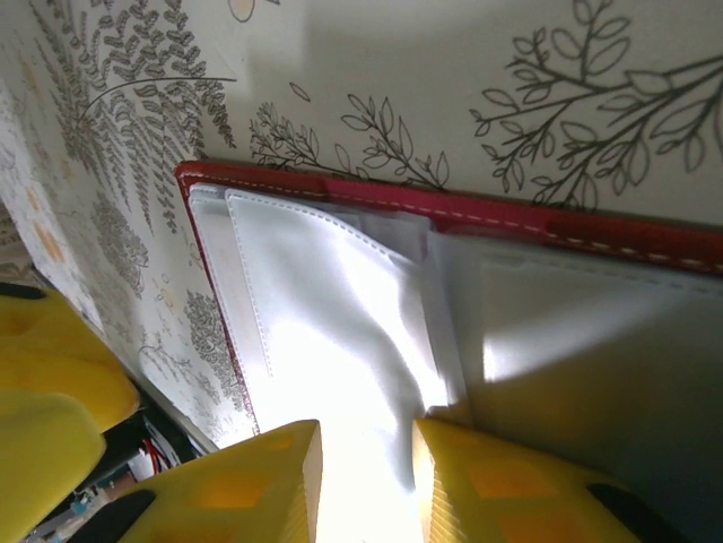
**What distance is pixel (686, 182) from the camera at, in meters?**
In camera coordinates, pixel (686, 182) has a depth of 0.047m.

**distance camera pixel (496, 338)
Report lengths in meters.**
Relative to the camera, pixel (496, 338) sits at a depth of 0.070m.

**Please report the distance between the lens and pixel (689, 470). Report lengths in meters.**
The range from the camera to pixel (689, 470) is 0.059m.

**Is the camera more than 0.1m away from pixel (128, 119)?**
yes

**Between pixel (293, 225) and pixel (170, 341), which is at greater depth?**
Measured from the camera, the farther of pixel (293, 225) and pixel (170, 341) is pixel (170, 341).

